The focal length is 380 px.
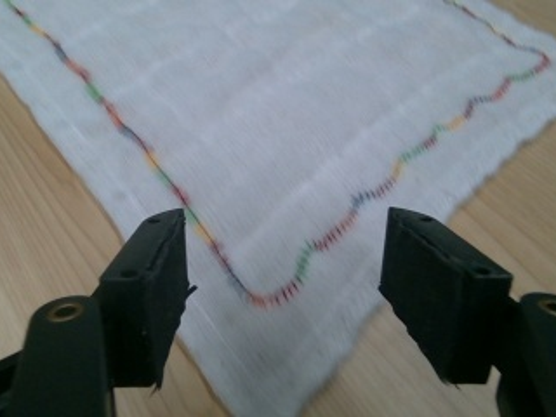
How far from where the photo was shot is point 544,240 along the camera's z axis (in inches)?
6.64

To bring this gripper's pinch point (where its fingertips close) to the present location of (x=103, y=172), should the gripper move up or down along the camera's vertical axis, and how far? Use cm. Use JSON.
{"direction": "up", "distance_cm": 2.2}

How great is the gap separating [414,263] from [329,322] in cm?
6.1

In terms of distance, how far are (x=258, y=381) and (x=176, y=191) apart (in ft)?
0.264

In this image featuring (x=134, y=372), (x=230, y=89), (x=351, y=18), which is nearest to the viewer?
(x=134, y=372)

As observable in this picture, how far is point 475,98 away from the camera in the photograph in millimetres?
209

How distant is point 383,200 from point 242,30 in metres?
0.127

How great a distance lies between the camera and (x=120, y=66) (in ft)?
0.620

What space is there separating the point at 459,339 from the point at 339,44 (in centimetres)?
18.9

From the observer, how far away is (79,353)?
53 millimetres

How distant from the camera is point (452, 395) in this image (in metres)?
0.132

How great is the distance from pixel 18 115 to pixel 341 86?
0.159m

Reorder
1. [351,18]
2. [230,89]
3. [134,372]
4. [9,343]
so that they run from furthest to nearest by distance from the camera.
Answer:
[351,18] → [230,89] → [9,343] → [134,372]

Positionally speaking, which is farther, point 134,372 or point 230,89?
point 230,89

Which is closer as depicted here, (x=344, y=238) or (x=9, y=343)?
(x=9, y=343)

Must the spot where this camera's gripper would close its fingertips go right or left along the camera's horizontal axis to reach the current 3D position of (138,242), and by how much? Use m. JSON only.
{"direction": "left", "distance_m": 0.031}

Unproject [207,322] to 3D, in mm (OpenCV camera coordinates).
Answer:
(-25, 40, 132)

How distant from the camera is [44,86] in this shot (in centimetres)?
17.7

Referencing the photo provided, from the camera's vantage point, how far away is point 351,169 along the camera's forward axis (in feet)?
0.573

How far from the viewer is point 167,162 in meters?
0.163

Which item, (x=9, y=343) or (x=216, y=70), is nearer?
(x=9, y=343)

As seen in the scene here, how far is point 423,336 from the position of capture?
3.28 inches

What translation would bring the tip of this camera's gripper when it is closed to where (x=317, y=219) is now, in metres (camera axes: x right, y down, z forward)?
(0.015, -0.002, 0.046)

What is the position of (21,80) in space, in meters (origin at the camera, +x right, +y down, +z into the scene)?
(-0.126, -0.063, 0.177)

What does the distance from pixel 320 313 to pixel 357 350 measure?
0.017 metres

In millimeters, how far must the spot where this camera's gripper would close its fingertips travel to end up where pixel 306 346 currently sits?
48

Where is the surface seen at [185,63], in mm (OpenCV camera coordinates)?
(-49, -76, 196)
